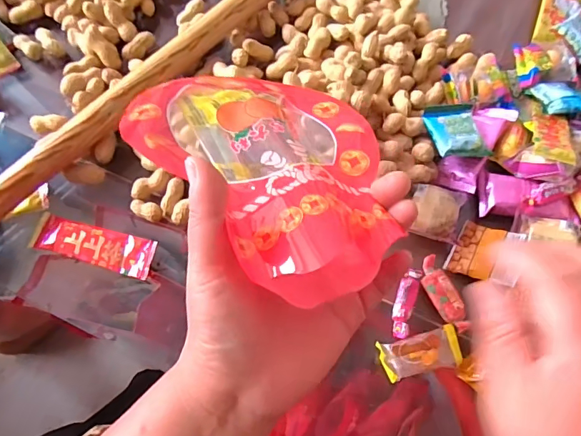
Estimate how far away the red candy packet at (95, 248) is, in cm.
37.4
